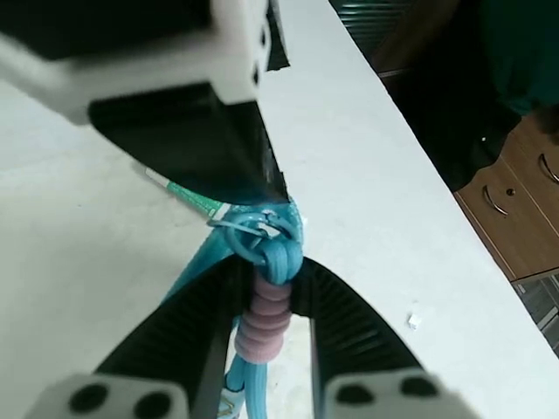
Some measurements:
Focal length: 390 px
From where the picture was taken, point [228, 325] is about 11.2 centimetres away.
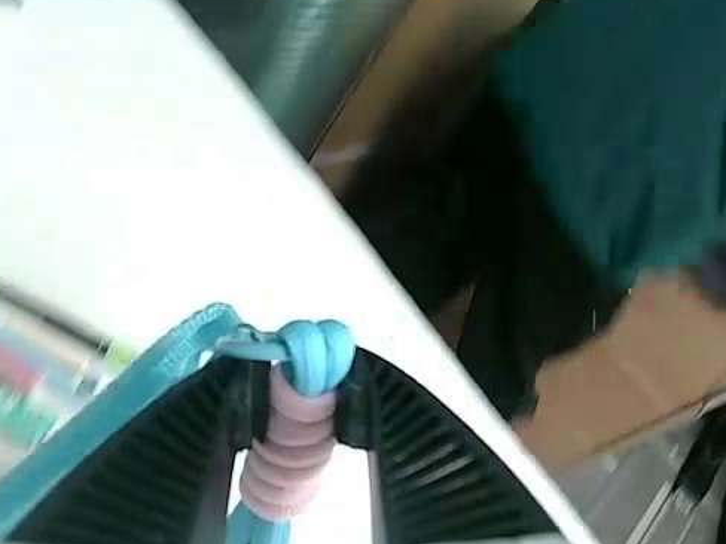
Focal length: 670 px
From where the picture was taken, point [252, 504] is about 14.2 centimetres away.
